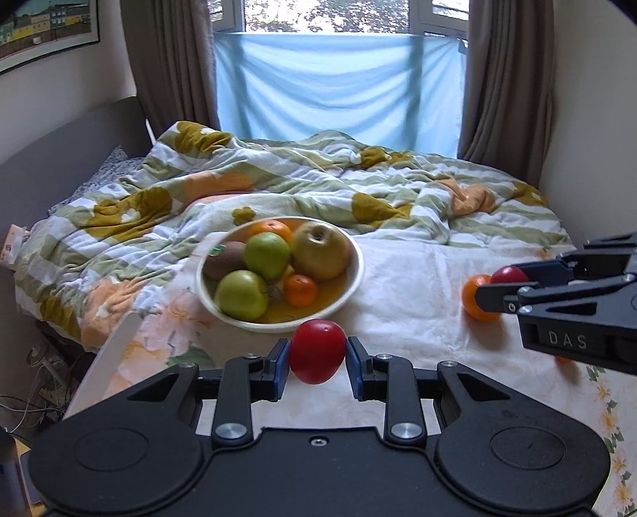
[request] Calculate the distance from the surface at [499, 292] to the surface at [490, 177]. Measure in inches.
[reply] 43.6 in
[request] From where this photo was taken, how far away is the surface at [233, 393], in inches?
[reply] 3.1 in
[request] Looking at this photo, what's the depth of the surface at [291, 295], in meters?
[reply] 0.308 m
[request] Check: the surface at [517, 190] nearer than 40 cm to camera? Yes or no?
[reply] no
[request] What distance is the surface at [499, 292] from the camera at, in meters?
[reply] 0.161 m
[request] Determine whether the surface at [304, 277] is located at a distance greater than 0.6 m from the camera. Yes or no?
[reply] no
